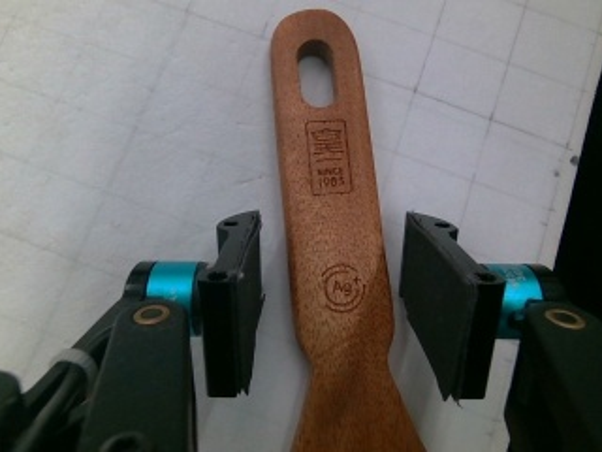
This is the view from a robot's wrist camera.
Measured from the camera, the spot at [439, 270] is eight centimetres away.
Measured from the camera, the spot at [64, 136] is eleven centimetres away.
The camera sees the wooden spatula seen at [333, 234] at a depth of nine centimetres.
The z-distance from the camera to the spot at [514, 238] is eleven centimetres.
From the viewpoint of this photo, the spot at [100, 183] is eleven centimetres away.
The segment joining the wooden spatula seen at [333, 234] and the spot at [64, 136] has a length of eight centimetres.
